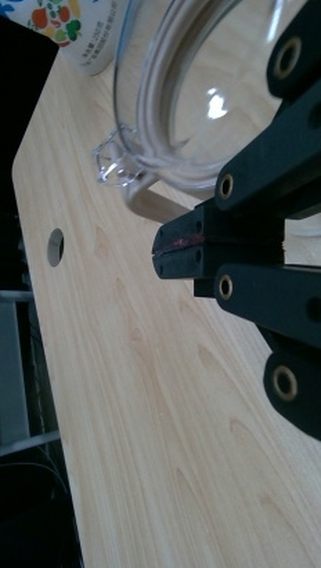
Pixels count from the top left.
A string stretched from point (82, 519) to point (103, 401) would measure 0.127 metres.
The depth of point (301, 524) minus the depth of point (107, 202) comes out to -0.151 metres.
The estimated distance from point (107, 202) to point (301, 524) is 0.284 metres.
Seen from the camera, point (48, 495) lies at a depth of 1.403 metres.
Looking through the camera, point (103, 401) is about 0.285 metres away.
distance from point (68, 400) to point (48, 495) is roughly 1.440 metres
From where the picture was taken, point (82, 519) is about 0.298 metres away.
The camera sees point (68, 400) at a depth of 0.333 metres.
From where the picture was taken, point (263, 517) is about 0.167 metres away.
